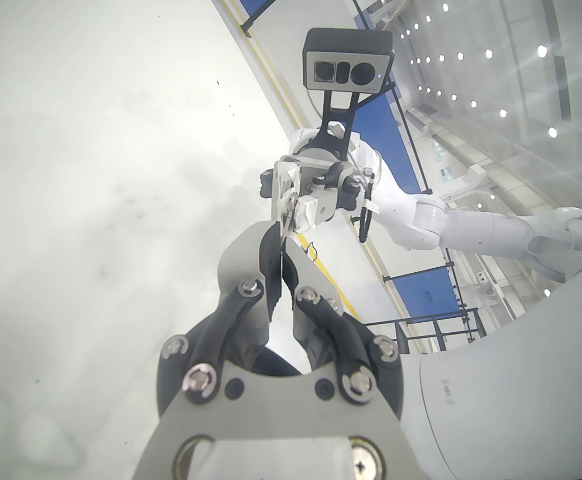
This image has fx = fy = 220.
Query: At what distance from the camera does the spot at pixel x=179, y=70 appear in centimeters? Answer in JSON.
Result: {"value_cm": 32.8}
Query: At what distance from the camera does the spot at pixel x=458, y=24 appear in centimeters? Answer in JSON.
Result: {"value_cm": 389.6}
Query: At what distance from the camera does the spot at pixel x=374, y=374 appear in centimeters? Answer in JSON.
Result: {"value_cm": 6.7}
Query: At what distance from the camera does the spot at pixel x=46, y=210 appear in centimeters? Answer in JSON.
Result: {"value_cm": 15.5}
